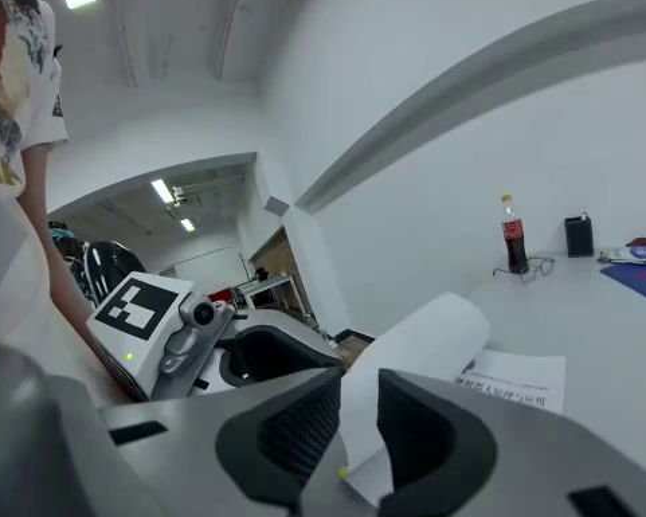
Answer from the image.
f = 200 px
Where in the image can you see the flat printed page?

(515, 378)

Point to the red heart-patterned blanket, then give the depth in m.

Red heart-patterned blanket not visible.

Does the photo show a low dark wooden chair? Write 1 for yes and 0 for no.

0

